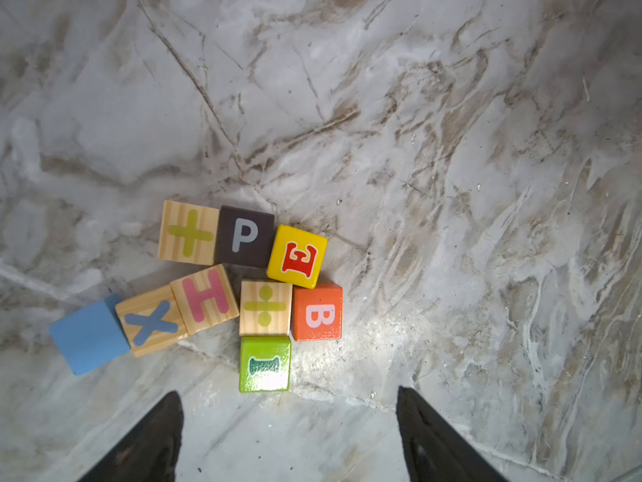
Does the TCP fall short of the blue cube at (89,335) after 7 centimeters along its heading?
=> no
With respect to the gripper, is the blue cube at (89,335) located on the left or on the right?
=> To grasp the blue cube at (89,335), the jaws have to slide left.
